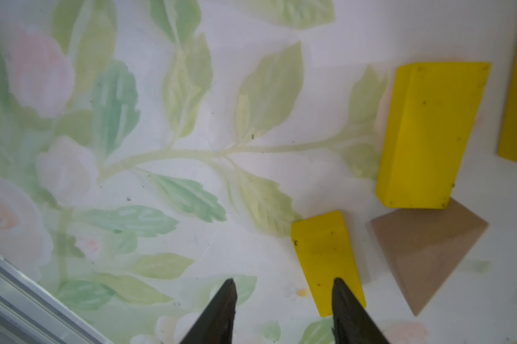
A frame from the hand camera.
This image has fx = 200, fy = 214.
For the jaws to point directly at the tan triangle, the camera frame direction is up.
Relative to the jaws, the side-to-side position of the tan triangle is seven centimetres to the right.
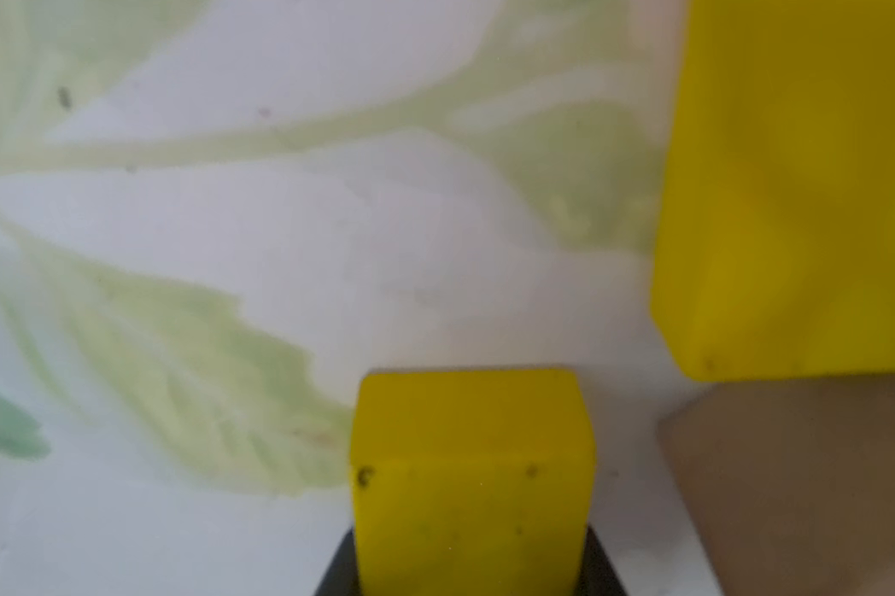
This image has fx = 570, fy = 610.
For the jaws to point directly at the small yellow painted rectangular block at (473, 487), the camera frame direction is up.
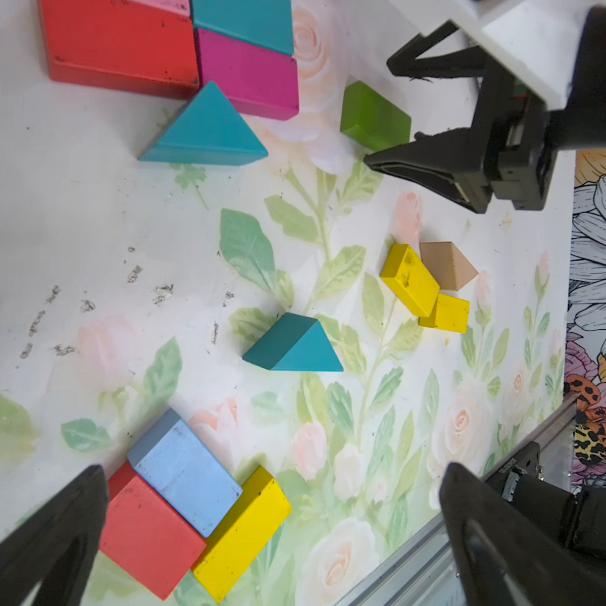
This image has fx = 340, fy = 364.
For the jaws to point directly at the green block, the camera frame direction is up.
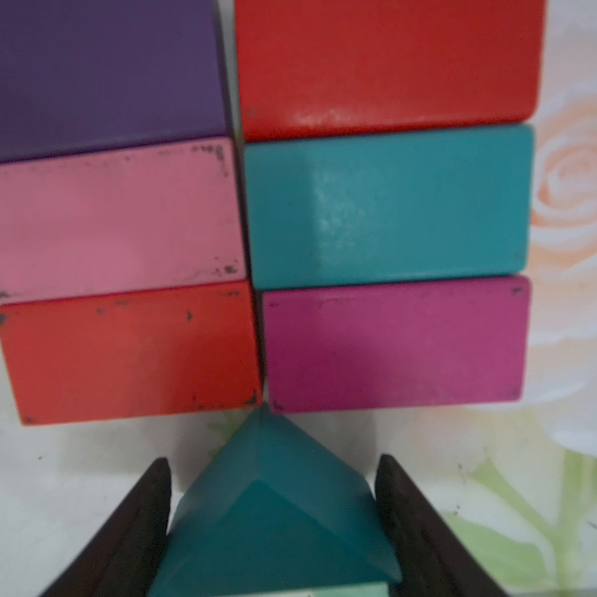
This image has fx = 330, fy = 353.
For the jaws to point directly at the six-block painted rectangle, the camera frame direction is up.
